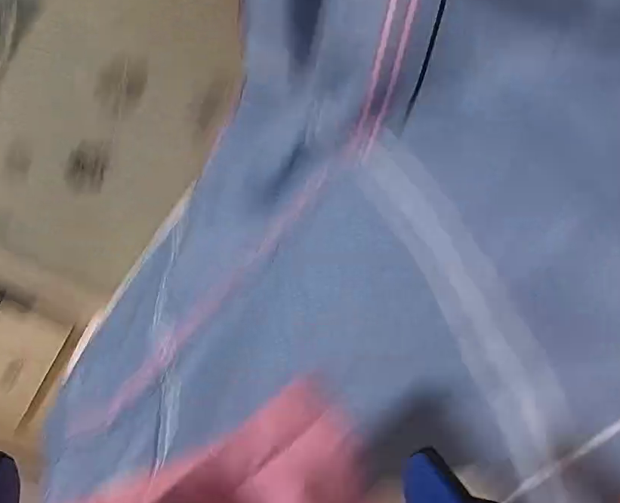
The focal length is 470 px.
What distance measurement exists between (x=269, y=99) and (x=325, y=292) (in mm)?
338

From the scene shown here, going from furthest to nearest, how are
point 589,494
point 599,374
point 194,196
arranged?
point 194,196 > point 599,374 > point 589,494

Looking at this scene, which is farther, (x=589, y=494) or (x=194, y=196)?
(x=194, y=196)

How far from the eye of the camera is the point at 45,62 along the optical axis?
2.263 feet

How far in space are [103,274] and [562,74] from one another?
89.4 cm

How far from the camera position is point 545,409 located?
0.174 m

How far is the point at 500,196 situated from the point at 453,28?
14.9cm

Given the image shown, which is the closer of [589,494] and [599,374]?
[589,494]

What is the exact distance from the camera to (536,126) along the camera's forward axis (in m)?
0.263

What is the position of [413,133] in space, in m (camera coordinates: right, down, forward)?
(0.084, -0.093, 0.356)

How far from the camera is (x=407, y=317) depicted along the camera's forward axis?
26.3cm

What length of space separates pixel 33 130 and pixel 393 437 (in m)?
0.814

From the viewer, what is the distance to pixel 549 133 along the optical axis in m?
0.254

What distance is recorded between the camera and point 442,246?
0.277 metres

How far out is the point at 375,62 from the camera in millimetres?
372

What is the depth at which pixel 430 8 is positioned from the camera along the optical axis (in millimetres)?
320

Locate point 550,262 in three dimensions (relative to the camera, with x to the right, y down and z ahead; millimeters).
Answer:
(124, 1, 217)

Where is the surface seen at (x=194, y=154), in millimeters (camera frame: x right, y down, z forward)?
(-213, -189, 859)

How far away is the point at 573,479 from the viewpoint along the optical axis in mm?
146

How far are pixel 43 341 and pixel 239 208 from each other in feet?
2.592

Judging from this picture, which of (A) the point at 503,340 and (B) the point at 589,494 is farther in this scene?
(A) the point at 503,340

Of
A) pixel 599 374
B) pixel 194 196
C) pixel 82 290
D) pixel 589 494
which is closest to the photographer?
pixel 589 494

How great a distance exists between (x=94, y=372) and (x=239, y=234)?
37.2 centimetres
